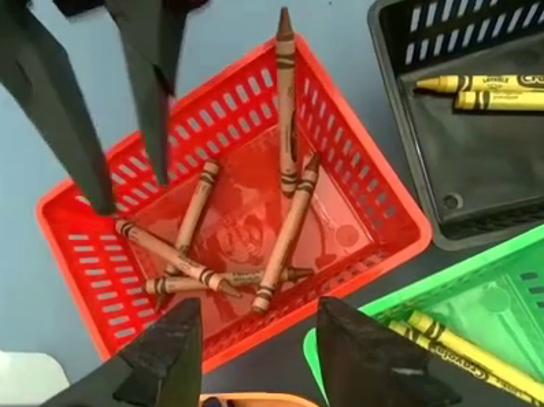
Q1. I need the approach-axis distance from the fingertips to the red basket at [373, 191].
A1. approximately 99mm

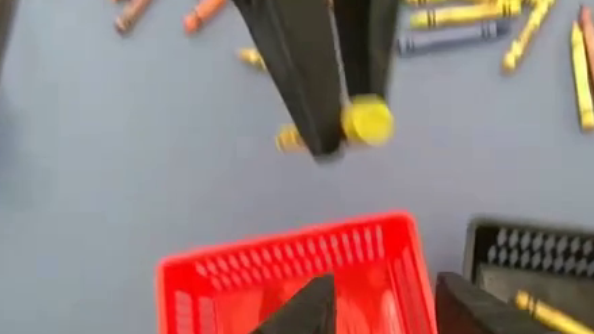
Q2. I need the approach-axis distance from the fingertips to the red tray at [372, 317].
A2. approximately 154mm

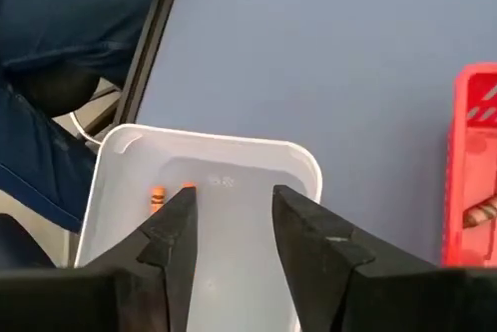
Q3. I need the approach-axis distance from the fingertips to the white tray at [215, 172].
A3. approximately 117mm

